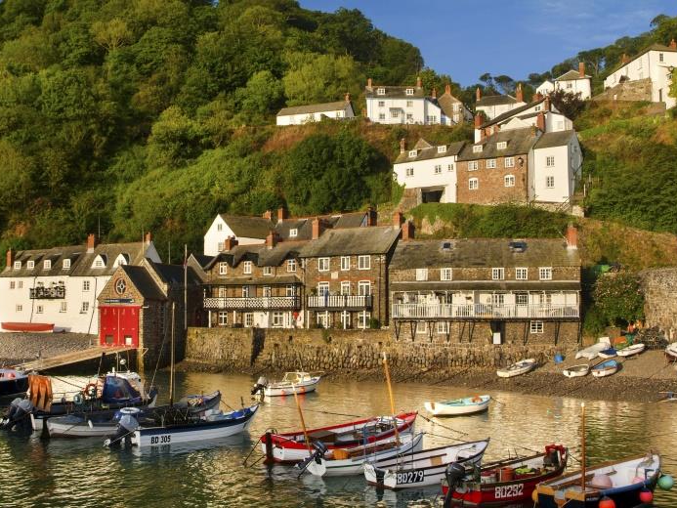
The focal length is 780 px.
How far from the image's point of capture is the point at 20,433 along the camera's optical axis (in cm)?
3466

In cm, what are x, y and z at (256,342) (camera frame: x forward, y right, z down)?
(5638, -592, 638)

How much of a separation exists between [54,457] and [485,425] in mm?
17965

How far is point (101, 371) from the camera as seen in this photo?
176ft

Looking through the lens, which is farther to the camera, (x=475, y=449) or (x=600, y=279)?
(x=600, y=279)

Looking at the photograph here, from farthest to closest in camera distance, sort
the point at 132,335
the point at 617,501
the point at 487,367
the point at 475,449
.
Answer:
the point at 132,335, the point at 487,367, the point at 475,449, the point at 617,501

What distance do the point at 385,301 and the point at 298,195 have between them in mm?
23000

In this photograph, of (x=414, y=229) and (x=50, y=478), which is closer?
(x=50, y=478)

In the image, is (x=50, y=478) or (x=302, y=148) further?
(x=302, y=148)

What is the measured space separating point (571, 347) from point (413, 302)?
33.6 ft

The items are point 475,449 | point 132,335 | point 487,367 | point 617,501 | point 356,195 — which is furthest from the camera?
point 356,195

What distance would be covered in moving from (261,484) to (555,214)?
129ft

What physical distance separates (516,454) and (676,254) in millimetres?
33303

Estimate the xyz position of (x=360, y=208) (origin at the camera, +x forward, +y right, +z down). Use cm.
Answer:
(7238, 208, -421)

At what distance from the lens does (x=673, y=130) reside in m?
67.0

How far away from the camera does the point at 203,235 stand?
241ft

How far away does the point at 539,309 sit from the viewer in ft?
159

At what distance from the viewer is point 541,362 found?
47211 millimetres

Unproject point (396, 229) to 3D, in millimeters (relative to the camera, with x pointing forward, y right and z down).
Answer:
(56394, 4154, -1798)

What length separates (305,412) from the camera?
37931 mm

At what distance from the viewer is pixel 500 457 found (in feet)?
91.2

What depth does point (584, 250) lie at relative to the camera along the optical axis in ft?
182

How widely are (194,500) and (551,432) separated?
15.2m
